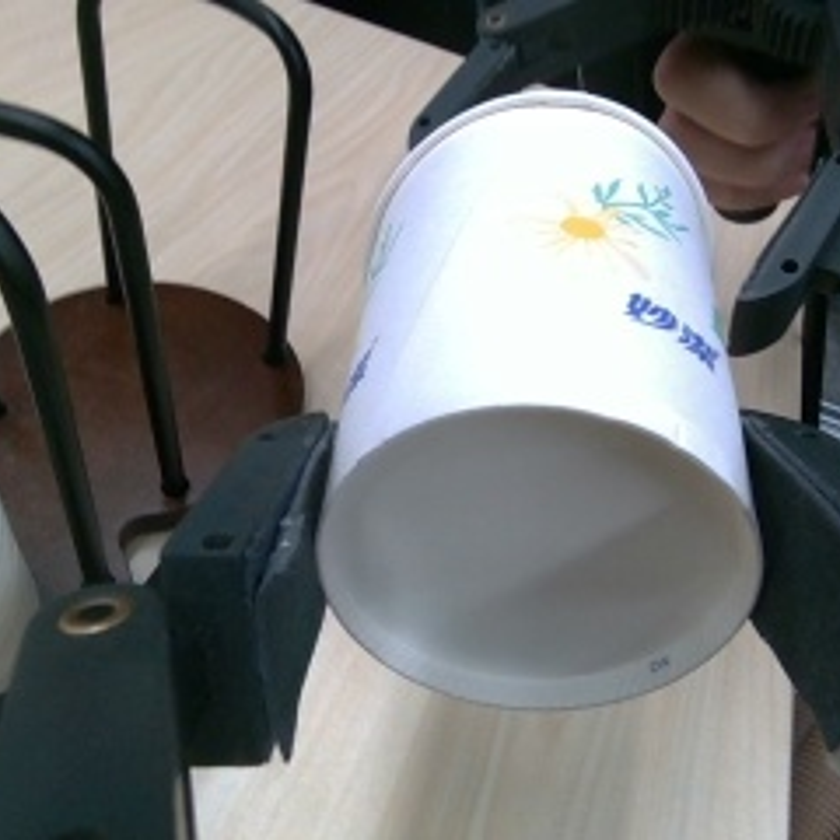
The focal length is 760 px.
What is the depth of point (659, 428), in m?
0.07
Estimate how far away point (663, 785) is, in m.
0.21
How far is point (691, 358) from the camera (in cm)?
8.2
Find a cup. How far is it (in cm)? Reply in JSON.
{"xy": [544, 551], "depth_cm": 8.2}
